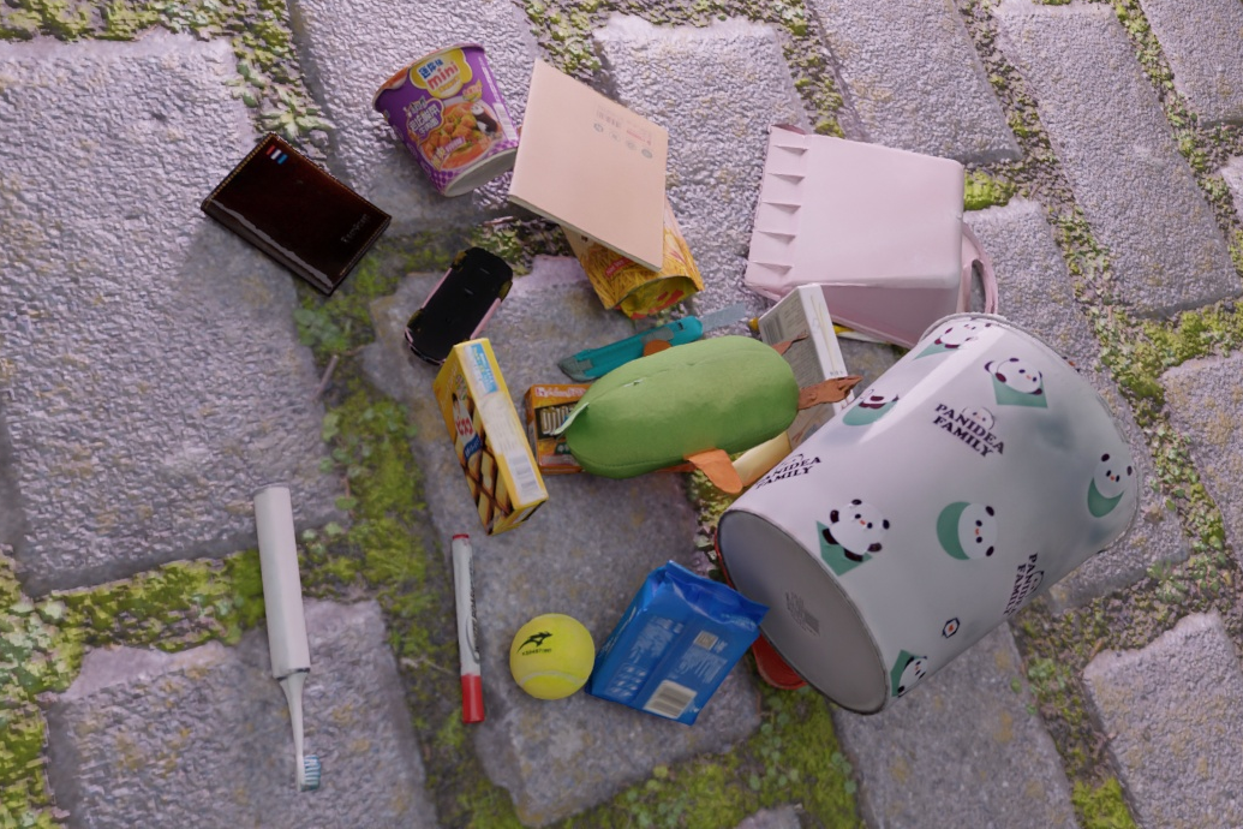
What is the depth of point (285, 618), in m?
0.785
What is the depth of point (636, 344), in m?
1.012
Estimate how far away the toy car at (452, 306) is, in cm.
93.3
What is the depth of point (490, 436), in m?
0.862
